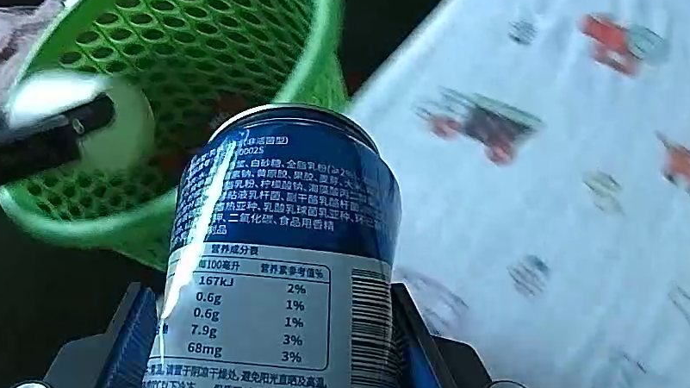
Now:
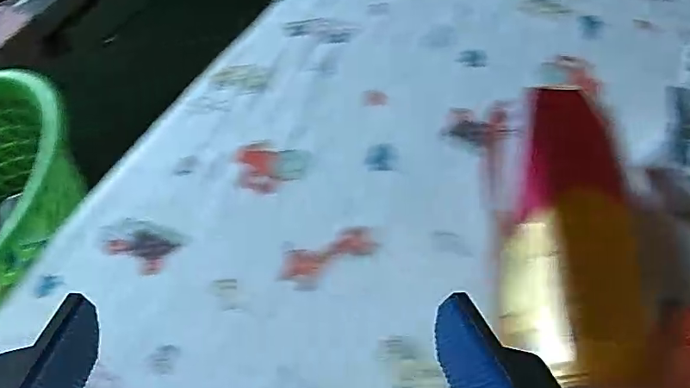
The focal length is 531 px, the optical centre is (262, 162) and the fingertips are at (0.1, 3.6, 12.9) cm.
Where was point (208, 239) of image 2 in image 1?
[567, 123]
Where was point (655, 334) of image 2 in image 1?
out of view
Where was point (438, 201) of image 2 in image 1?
out of view
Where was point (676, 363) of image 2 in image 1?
out of view
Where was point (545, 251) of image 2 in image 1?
out of view
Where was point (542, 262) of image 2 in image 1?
out of view
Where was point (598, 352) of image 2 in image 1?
out of view
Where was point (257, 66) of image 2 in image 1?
out of view
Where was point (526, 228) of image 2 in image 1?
out of view
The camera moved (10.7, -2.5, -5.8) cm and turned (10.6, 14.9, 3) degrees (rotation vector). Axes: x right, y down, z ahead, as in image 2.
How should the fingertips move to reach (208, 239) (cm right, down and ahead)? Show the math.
Same point in image 1: (567, 123)
Lens distortion: too large to triangulate
Depth by eye: about 28.9 cm
Right of the camera = (x - centre x) * depth / focal length = (208 - 262) * 28.9 / 531 = -2.9 cm
Down from the camera = (y - centre y) * depth / focal length = (239 - 162) * 28.9 / 531 = 4.2 cm
From the fingertips = (right, down, depth) - fingertips = (-2.9, 4.2, 28.9) - (0.1, 3.6, 12.9) = (-3.0, 0.6, 16.0) cm
Between the fingers? no
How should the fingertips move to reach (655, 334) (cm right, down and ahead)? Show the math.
Same point in image 1: out of view, so can't triangulate
Depth by eye: about 13.4 cm
Right of the camera: about 13.1 cm
Down from the camera: about 5.8 cm
From the fingertips = (right, down, depth) - fingertips = (13.1, 5.8, 13.4) - (0.1, 3.6, 12.9) = (13.0, 2.2, 0.5) cm
Between the fingers? no
